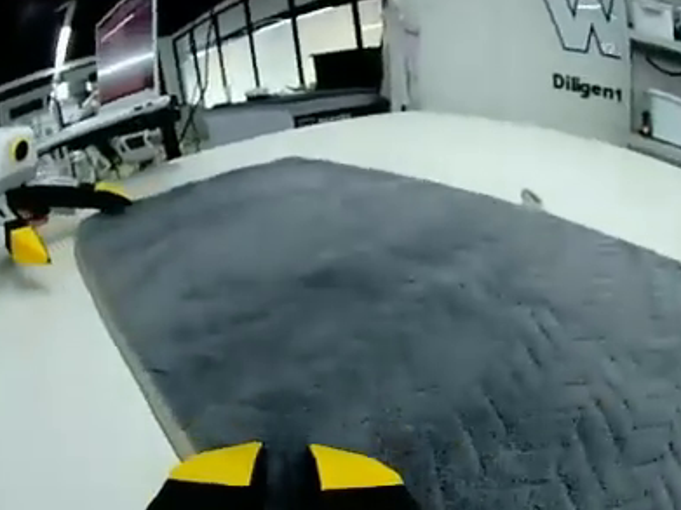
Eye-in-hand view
Q1. How far away from the viewer does the table @ 56,385 sit, in centimeters?
A1. Approximately 14.1cm.

Q2. Estimate the camera's range to the surface at 544,253. Use centimeters.
A2. Approximately 23.7cm.

Q3. Need depth of the surface at 131,502 from the camera. Use centimeters.
A3. Approximately 9.3cm.

Q4. How far away from the viewer does the surface at 277,362 sit, in centimeters?
A4. Approximately 15.9cm.

Q5. What distance separates the surface at 544,253 from the table @ 56,385, in centimeters?
A5. Approximately 31.8cm.

Q6. How much is the distance from the surface at 277,362 to the surface at 566,129, in centimeters?
A6. Approximately 272.9cm.

Q7. how far away is the surface at 566,129 from the camera in this shot
Use centimeters.
A7. Approximately 212.6cm.

